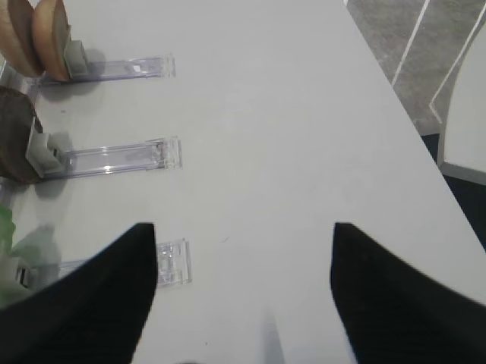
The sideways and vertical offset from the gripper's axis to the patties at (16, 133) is 0.206 meters to the left and 0.026 meters down.
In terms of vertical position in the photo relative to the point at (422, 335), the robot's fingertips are further up.
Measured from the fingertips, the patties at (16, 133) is 0.306 meters away.
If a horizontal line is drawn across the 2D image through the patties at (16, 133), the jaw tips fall below it.
